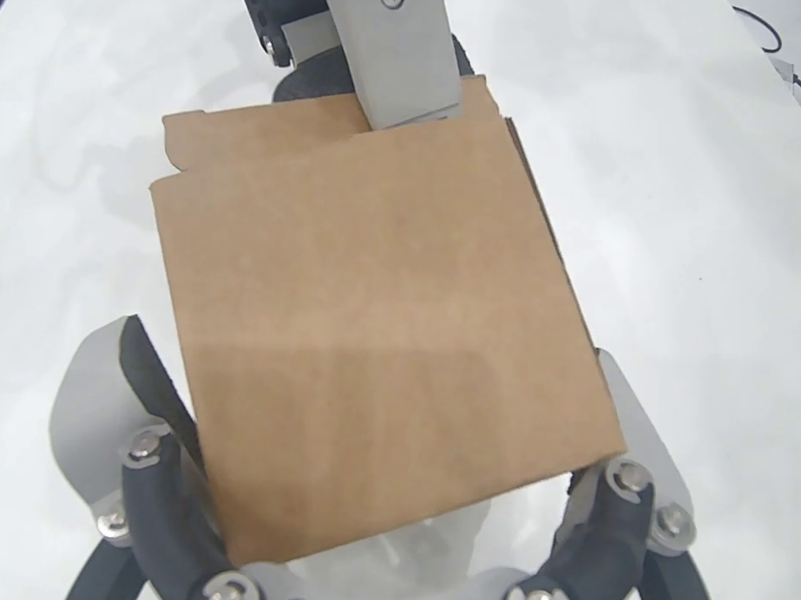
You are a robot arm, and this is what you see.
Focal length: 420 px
### Determine the physical width of the carton.
8.2 centimeters.

### Find the distance between the carton and the camera.
8.4 centimeters.

